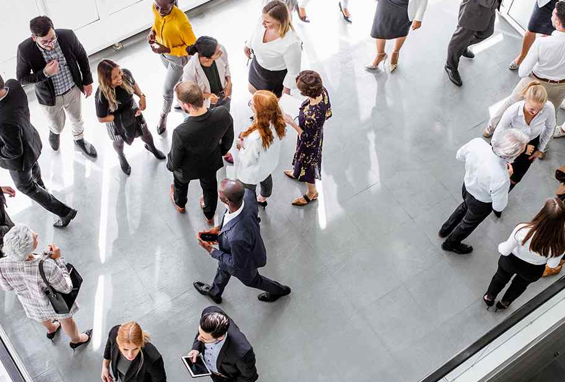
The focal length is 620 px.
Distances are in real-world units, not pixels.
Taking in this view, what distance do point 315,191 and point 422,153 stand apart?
1.38m

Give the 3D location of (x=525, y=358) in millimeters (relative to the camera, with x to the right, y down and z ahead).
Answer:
(1775, 1221, 4631)

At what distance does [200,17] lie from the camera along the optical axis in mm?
8230

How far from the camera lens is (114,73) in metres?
5.46

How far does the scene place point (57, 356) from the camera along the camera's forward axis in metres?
5.50

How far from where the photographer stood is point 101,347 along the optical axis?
5.54m

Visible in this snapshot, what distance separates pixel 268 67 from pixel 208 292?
2292mm

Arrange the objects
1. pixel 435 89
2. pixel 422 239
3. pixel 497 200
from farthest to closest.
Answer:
pixel 435 89
pixel 422 239
pixel 497 200

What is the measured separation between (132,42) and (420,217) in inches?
166

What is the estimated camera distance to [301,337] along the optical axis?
18.6ft

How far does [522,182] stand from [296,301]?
2.81 m

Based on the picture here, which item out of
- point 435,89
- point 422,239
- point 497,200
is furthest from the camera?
point 435,89

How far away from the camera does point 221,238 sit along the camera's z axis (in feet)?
16.1

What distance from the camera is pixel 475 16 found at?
23.0 feet

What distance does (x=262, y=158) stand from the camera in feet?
17.8

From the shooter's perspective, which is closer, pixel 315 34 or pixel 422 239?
pixel 422 239

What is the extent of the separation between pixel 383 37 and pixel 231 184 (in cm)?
350

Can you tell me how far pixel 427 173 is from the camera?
6.79m

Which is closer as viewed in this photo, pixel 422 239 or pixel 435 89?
pixel 422 239

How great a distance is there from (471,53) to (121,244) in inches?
190

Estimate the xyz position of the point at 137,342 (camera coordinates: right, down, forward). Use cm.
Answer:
(-97, 101, 415)

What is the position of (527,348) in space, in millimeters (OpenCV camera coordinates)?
(1646, 1062, 4264)
